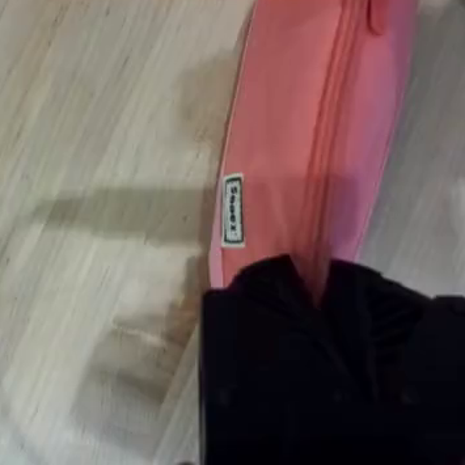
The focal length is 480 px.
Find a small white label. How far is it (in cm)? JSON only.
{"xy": [231, 189], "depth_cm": 23.4}
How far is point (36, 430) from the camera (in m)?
0.277
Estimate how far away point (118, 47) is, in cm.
28.6
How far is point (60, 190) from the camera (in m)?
0.283
